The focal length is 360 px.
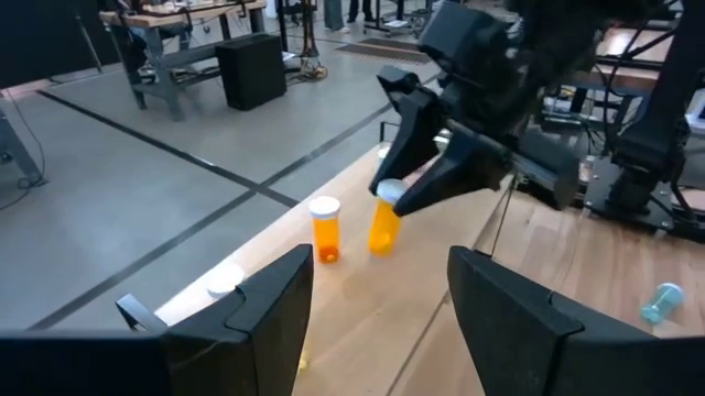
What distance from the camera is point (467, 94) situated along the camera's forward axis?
0.268 metres

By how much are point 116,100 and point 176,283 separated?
283.9 cm

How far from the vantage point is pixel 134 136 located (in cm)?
284.6

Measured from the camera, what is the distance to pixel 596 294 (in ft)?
1.575

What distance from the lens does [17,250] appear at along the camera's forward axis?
178.4cm

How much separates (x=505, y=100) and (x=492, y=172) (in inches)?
2.16

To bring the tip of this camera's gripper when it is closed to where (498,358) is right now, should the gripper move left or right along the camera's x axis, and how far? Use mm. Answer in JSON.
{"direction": "right", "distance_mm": 22}

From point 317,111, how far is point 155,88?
1467 millimetres

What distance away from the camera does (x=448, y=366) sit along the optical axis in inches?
15.84

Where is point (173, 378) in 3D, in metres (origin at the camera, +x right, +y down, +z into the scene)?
(-0.018, 0.018, 0.035)

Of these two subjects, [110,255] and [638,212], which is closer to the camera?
[638,212]

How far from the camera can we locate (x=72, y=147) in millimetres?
2685

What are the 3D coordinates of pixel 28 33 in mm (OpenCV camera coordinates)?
(-3223, -1653, 3493)

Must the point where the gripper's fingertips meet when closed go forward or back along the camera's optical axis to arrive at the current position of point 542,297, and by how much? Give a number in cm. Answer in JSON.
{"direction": "back", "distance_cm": 3.7}

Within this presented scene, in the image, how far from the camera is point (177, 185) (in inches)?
88.90

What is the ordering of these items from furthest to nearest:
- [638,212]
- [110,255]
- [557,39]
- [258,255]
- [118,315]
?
[110,255] > [118,315] > [638,212] > [258,255] > [557,39]

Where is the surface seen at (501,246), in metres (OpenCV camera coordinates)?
(0.231, 0.073, 0.560)

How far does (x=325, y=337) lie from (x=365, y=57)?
4698 millimetres

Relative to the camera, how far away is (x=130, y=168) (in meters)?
2.434

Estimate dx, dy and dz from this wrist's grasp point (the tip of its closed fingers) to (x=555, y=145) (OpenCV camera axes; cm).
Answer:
(12.8, -5.7, 13.4)

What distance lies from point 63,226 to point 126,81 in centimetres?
265.4

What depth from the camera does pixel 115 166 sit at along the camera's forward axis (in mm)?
2450

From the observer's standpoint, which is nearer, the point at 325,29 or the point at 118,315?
the point at 118,315

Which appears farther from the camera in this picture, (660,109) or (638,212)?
(638,212)

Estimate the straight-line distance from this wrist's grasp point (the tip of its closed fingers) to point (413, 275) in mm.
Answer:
224

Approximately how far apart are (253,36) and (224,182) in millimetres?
1614

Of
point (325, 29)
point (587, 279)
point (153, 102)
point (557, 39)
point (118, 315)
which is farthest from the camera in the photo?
point (325, 29)
